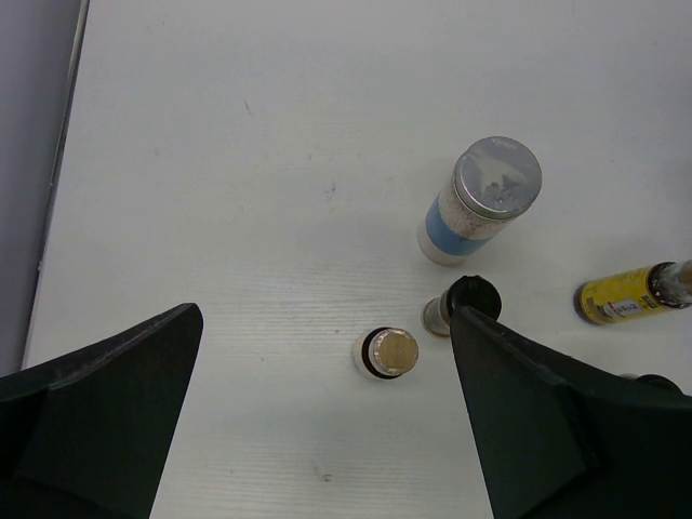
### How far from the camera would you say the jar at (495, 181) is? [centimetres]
The camera is 28.0 centimetres from the jar at (495, 181).

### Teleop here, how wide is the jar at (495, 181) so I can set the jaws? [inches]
Best guess: 2.1 inches.

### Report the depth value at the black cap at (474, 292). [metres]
Close to 0.308 metres.

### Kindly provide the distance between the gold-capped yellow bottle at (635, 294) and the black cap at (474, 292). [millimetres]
Just about 135 millimetres.

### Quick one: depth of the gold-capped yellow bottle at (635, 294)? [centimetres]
Somewhere near 32.8 centimetres.

